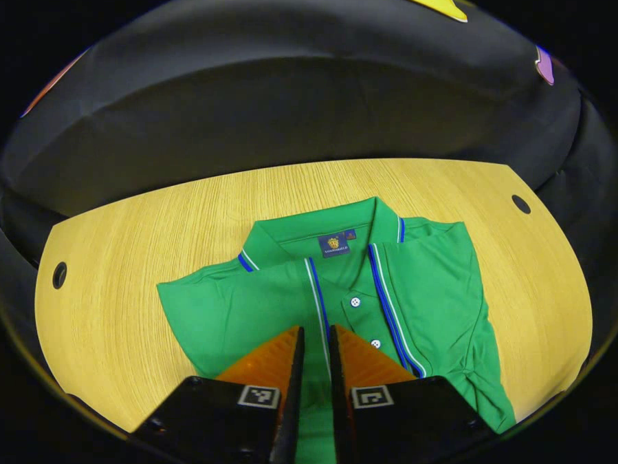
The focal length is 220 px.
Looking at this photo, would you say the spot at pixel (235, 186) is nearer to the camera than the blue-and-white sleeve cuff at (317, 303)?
No
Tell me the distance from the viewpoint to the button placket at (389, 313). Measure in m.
That's 0.158 m.
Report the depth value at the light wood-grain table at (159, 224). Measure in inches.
The camera is 8.9 in from the light wood-grain table at (159, 224).
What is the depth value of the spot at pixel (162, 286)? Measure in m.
Close to 0.172 m.
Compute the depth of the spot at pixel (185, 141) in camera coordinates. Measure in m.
That's 0.218 m.
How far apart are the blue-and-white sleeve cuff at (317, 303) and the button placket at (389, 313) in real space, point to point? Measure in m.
Straight line: 0.060 m.
